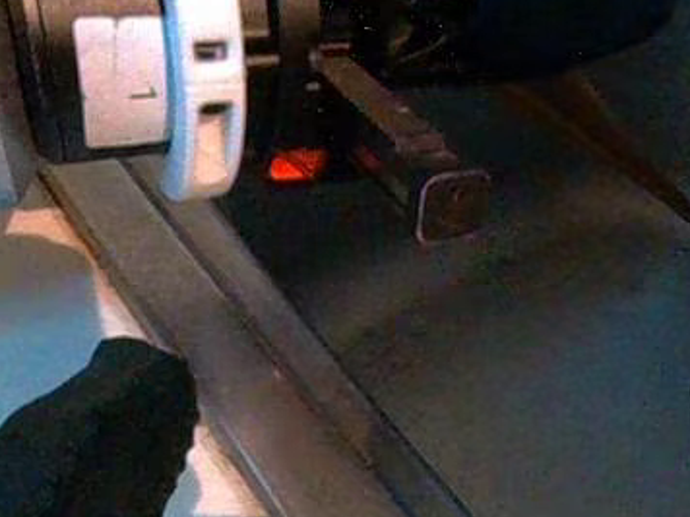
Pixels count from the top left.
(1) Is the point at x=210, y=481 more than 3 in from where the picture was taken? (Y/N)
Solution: Y.
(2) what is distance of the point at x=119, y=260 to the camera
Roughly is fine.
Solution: 7 in.
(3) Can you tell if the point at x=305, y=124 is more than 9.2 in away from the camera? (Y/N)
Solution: N.
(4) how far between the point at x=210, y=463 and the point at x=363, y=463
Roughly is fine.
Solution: 1 in.
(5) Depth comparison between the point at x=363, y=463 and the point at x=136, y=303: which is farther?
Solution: The point at x=136, y=303.
